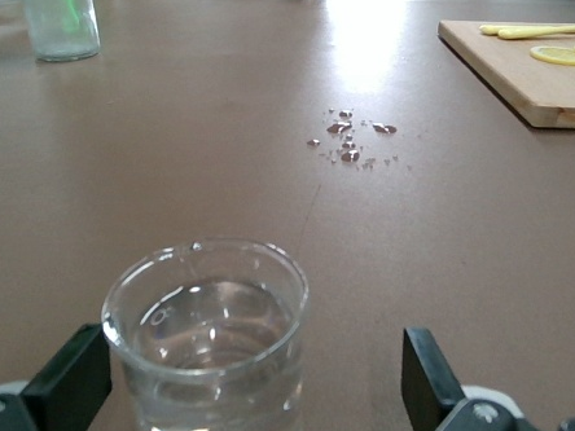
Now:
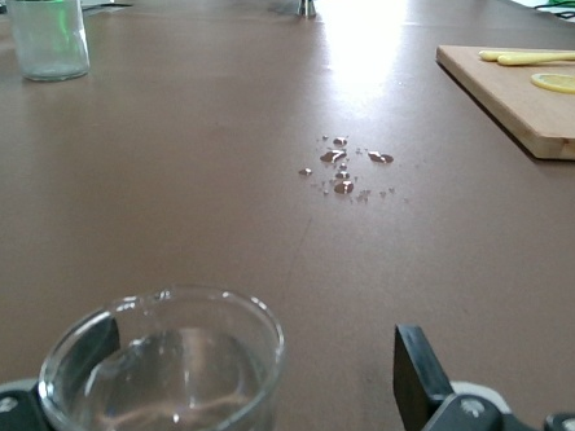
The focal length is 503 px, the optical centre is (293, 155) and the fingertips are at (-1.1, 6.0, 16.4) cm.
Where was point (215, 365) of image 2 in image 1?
[247, 308]
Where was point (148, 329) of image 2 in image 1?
[185, 276]
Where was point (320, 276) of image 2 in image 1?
[330, 234]
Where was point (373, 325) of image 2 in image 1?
[380, 276]
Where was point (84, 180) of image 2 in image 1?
[104, 154]
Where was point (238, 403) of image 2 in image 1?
[271, 340]
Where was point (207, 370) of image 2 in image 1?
[240, 312]
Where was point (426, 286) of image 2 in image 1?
[428, 242]
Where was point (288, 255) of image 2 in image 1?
[300, 217]
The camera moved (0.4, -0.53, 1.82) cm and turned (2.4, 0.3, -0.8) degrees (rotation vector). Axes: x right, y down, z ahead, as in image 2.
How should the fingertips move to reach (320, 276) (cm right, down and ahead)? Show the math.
Same point in image 1: (330, 234)
Lens distortion: small
With the camera's turn undone = (330, 234) rotated by (-2.4, -0.3, 0.8) degrees = (326, 256)
Disparity in y = 256 - 276 = -20 px
Pixels from centre = 256 - 155 = 101 px
Depth = (focal length * move down - pixels from centre * move ahead) / disparity = (503 * (-0.53) - 101 * 1.82) / (-20) = (-266.59 - 183.82) / (-20) = -450.41 / (-20) = 22.5 cm
Right of the camera = (x - centre x) * depth / focal length = (320 - 293) * 22.5 / 503 = 1.2 cm
Down from the camera = (y - centre y) * depth / focal length = (276 - 155) * 22.5 / 503 = 5.4 cm
Offset = (right, down, depth) - fingertips = (1.2, 5.4, 22.5) - (-1.1, 6.0, 16.4) = (2.3, -0.6, 6.1) cm
Would the fingertips close on that exact spot? no
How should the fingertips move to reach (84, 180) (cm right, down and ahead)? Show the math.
Same point in image 1: (104, 154)
Lens distortion: small
With the camera's turn undone = (104, 154) rotated by (-2.4, -0.3, 0.8) degrees = (101, 172)
Disparity in x = 101 - 84 = 17 px
Pixels from centre = 101 - 293 = -192 px
Depth = (focal length * move right - pixels from centre * move ahead) / disparity = (503 * 0.4 - (-192) * 1.82) / 17 = (201.2 - (-349.44)) / 17 = 550.64 / 17 = 32.4 cm
Right of the camera = (x - centre x) * depth / focal length = (84 - 293) * 32.4 / 503 = -13.5 cm
Down from the camera = (y - centre y) * depth / focal length = (180 - 155) * 32.4 / 503 = 1.6 cm
Offset = (right, down, depth) - fingertips = (-13.5, 1.6, 32.4) - (-1.1, 6.0, 16.4) = (-12.4, -4.4, 16.0) cm
Would the fingertips close on that exact spot? no
